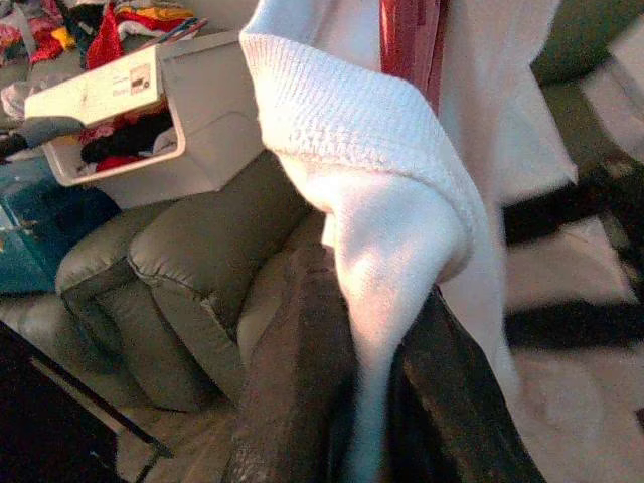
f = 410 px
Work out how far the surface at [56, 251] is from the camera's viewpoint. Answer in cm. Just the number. 78.6
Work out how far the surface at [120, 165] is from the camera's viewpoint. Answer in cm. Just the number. 79.1
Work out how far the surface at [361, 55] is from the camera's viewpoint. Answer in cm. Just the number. 9.2
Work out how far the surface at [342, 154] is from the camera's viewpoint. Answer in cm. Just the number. 6.7
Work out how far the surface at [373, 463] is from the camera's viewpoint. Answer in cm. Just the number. 6.2
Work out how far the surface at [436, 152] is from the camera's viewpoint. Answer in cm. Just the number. 6.8
